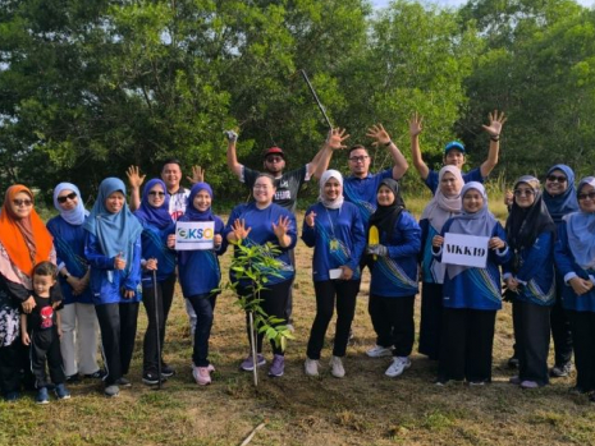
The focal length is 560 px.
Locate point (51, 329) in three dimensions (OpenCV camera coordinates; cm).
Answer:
(-206, 89, 461)

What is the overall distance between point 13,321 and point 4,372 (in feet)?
1.67

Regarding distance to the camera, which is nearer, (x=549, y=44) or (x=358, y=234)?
(x=358, y=234)

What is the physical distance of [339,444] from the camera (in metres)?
4.00

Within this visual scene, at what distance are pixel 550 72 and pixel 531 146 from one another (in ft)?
12.6

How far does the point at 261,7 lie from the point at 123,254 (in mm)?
17096

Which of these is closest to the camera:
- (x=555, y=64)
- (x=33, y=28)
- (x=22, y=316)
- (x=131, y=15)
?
(x=22, y=316)

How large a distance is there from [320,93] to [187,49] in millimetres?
4751

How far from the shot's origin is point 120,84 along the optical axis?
18.4 m

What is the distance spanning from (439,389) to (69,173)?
20.2 m

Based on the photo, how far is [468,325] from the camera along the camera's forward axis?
500 centimetres

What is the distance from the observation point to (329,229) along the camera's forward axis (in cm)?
512

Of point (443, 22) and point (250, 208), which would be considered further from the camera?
point (443, 22)

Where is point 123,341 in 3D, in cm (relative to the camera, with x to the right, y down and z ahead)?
(-156, 107, 495)

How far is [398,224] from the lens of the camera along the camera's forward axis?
17.1 feet

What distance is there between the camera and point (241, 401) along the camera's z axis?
15.5 feet

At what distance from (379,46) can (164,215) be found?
57.0 feet

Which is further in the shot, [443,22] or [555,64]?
[555,64]

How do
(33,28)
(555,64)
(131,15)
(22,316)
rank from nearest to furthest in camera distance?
1. (22,316)
2. (131,15)
3. (33,28)
4. (555,64)

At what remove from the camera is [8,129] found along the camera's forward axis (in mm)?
20682

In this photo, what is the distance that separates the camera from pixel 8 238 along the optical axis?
14.8 feet

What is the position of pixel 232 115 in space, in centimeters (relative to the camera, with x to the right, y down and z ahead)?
(-228, -375, 1938)

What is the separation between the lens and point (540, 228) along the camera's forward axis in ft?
15.7
